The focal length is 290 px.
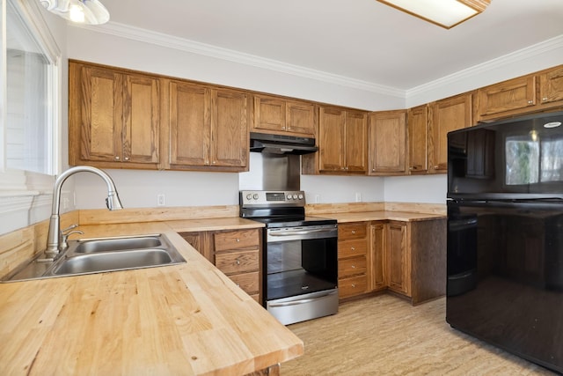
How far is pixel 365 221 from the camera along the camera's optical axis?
3.16 metres

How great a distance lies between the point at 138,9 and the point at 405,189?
11.7 feet

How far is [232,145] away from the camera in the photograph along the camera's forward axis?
2836 mm

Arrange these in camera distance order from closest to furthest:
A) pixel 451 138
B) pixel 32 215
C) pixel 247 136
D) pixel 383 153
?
pixel 32 215, pixel 451 138, pixel 247 136, pixel 383 153

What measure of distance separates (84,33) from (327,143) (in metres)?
2.46

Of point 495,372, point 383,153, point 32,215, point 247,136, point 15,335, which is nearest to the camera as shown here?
point 15,335

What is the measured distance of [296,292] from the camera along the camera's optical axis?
8.85ft

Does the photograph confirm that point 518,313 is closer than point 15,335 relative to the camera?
No

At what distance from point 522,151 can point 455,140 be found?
50 centimetres

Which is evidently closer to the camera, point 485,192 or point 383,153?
point 485,192

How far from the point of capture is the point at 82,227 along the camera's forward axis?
7.68 ft

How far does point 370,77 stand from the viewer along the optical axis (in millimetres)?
3615

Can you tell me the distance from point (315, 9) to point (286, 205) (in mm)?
1872

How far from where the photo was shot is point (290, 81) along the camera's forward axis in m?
3.29

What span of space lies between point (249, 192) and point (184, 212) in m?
0.68

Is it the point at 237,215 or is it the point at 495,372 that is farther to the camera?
the point at 237,215

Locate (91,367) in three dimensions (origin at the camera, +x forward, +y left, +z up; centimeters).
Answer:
(50, 33, -31)

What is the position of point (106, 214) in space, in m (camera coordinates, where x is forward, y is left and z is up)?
(2.54, 1.52, -0.23)

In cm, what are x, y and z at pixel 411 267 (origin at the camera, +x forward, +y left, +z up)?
(308, -137, -83)

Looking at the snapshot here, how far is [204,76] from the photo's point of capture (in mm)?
2814

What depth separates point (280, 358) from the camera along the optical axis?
0.56 meters

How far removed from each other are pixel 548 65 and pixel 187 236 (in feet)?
11.8

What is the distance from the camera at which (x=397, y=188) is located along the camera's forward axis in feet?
13.4
